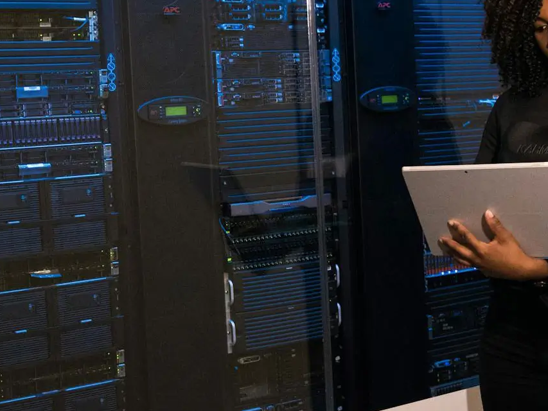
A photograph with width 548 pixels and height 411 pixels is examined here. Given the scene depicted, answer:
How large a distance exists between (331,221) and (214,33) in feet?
2.03

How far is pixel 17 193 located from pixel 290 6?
35.2 inches

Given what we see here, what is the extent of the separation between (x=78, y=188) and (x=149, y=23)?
43 centimetres

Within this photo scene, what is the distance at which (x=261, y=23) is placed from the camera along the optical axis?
2380mm

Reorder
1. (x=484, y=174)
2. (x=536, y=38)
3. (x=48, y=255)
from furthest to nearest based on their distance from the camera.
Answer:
(x=48, y=255)
(x=536, y=38)
(x=484, y=174)

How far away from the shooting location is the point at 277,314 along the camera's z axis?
2427 millimetres

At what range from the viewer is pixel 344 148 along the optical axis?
8.37 feet

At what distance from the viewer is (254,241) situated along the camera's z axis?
2367 mm

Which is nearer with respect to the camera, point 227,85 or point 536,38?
point 536,38

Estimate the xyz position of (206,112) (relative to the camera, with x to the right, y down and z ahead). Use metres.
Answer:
(-0.17, -0.23, 2.27)

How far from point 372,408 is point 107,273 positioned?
0.93 m

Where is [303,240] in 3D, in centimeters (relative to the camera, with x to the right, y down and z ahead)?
(8, 10, 248)

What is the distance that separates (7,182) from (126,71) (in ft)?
1.29

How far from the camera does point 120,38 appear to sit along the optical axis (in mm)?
2149

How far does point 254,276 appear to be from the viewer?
7.80ft

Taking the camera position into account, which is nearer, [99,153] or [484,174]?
[484,174]

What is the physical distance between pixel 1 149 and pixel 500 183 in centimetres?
113

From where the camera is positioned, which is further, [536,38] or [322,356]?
[322,356]

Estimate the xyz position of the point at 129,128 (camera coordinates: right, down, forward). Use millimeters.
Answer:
(-347, -186, 2162)

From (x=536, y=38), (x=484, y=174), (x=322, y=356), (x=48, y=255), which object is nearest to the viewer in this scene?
(x=484, y=174)

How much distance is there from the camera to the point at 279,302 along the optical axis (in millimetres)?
2438

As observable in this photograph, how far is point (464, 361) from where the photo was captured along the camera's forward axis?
9.27 feet

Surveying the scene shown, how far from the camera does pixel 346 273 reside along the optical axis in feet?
8.45
